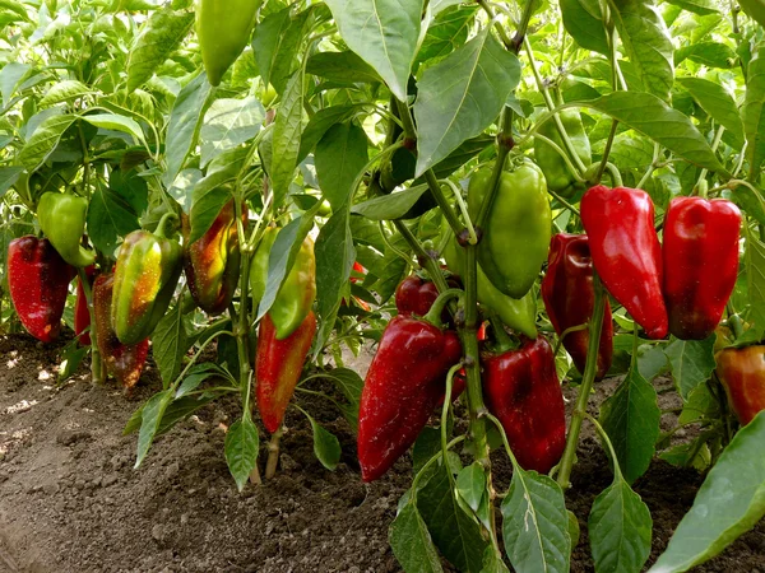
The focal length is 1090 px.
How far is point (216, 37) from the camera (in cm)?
68.9
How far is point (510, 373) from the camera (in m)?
0.820
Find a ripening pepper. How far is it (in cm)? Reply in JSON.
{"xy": [402, 389], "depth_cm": 83.6}
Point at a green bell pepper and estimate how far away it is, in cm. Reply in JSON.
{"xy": [513, 227], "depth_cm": 77.1}
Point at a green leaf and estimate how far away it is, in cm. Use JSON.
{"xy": [658, 125], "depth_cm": 71.9}
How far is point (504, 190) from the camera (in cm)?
77.5
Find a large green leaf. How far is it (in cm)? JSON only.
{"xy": [462, 97], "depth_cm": 67.2}
